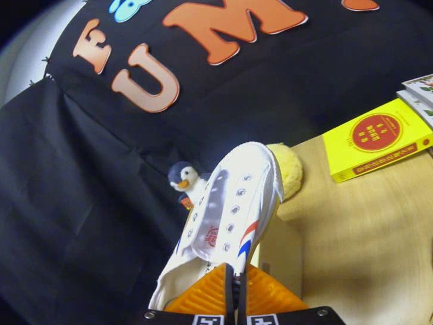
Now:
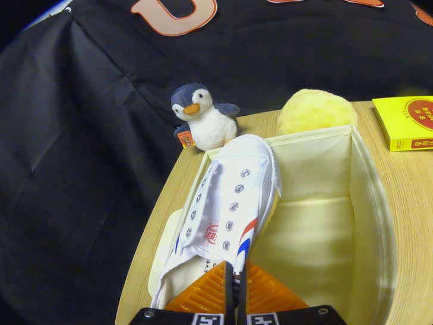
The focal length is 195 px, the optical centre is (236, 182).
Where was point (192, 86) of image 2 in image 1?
[179, 165]
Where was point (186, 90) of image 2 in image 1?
[176, 170]
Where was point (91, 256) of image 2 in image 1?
[132, 297]
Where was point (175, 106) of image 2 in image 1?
[171, 183]
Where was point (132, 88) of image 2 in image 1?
[141, 160]
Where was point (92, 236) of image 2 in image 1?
[131, 281]
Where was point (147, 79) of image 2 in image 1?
[151, 151]
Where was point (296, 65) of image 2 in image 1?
[257, 122]
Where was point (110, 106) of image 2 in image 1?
[127, 177]
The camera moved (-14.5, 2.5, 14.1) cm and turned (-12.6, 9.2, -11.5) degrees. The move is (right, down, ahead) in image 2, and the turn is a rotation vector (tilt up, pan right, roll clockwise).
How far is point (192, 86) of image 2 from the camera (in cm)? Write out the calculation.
Match in image 1: (179, 165)
Lens distortion: too large to triangulate
Depth ~ 40.1 cm
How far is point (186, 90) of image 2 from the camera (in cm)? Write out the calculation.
Match in image 1: (176, 170)
Lens distortion: too large to triangulate
Depth ~ 39.8 cm
